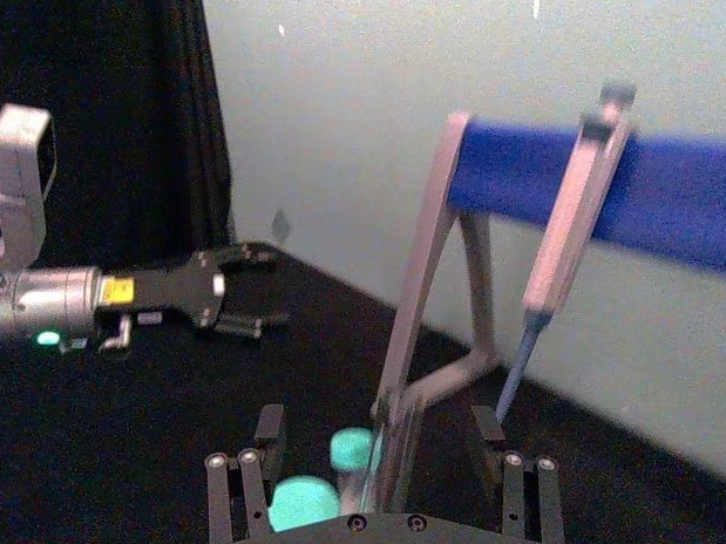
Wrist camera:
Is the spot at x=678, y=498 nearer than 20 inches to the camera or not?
yep
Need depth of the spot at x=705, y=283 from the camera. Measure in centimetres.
About 36.0 centimetres.
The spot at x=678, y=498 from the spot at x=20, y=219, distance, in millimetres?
My estimate is 508 millimetres.
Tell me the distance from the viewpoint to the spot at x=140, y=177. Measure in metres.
Its depth is about 0.904 metres.
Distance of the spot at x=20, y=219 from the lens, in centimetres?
Looks like 28.7 centimetres.
